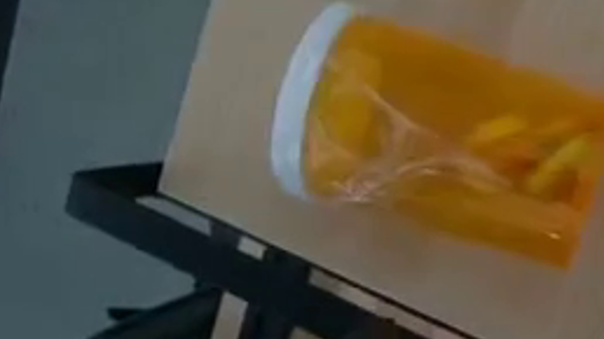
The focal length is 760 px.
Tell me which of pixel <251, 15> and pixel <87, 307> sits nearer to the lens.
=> Pixel <251, 15> is closer.
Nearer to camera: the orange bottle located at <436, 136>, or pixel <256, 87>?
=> The orange bottle located at <436, 136> is in front.
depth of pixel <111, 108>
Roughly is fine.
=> It's 1.35 meters away.
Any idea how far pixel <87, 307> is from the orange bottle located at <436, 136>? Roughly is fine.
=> 1.32 meters or so.
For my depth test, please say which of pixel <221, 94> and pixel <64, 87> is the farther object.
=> Pixel <64, 87> is more distant.
